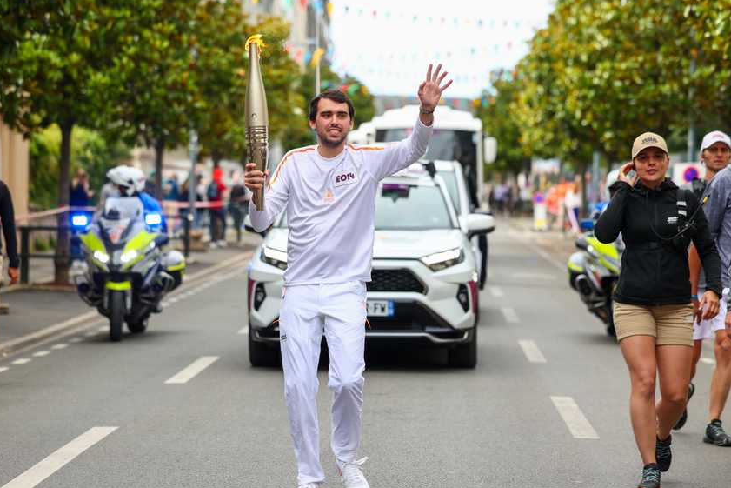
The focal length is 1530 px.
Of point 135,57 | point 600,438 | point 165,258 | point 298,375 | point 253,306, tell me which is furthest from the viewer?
point 135,57

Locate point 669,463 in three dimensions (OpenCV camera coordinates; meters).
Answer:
(1.57, 1.13, 7.90)

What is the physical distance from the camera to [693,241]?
25.2 ft

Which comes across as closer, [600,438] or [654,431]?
[654,431]

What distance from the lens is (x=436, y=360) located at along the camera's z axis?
13.8m

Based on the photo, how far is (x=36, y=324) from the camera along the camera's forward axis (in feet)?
57.0

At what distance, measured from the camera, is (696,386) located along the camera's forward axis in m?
12.5

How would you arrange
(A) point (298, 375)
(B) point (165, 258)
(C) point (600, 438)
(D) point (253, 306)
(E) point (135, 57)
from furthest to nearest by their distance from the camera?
(E) point (135, 57)
(B) point (165, 258)
(D) point (253, 306)
(C) point (600, 438)
(A) point (298, 375)

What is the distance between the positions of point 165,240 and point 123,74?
8591mm

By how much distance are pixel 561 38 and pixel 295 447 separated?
1324 inches

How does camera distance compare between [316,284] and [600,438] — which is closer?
[316,284]

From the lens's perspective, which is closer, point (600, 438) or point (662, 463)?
point (662, 463)

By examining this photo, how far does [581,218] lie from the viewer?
51.8m

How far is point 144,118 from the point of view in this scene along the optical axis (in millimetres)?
27927

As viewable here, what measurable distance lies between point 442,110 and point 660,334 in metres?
23.4

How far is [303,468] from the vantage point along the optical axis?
7.00 meters

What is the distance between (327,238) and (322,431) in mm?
2839

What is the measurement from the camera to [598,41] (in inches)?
1256

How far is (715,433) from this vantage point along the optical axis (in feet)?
30.5

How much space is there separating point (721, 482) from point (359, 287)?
2.31 m

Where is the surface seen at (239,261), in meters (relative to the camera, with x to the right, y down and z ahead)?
(-2.72, 0.38, 32.99)

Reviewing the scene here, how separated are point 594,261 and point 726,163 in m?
6.24

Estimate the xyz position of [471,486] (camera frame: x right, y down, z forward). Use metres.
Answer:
(0.53, 1.21, 7.61)
